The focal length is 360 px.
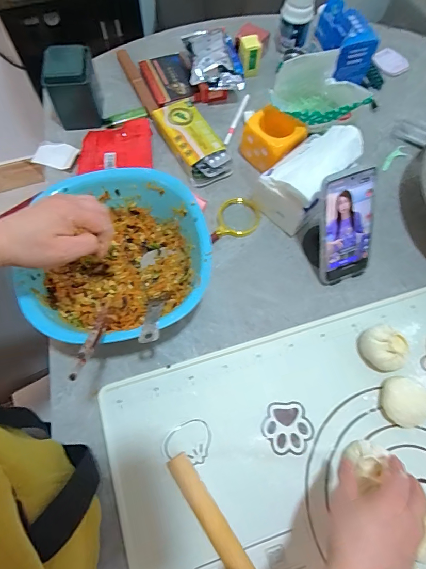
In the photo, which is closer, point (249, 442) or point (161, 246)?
point (249, 442)

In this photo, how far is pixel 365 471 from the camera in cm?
42.5

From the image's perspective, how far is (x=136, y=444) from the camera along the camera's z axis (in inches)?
18.35

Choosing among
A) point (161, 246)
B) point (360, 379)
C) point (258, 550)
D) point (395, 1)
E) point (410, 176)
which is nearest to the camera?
point (258, 550)

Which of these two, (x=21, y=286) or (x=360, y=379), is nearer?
(x=21, y=286)

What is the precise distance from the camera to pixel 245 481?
45.2 cm

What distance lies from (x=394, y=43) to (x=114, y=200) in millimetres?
747

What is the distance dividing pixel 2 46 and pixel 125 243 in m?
0.90

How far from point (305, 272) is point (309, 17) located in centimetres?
53.8

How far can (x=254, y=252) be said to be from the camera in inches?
22.95

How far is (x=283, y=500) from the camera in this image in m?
0.44

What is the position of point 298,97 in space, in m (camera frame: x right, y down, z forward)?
(0.147, -0.321, 0.625)

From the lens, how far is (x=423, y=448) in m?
0.48

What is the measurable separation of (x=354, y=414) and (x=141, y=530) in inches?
11.98

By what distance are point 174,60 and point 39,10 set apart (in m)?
0.31

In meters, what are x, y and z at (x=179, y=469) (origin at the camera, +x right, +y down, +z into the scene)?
(-0.040, 0.222, 0.436)

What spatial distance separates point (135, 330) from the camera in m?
0.43

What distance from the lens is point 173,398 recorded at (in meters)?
0.49

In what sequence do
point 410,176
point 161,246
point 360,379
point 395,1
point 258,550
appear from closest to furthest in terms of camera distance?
point 258,550
point 360,379
point 161,246
point 410,176
point 395,1

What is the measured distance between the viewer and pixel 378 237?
61.1cm

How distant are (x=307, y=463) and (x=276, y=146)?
0.47 metres

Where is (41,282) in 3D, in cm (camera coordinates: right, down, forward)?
(-22.6, -0.3, 47.6)

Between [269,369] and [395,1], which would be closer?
[269,369]
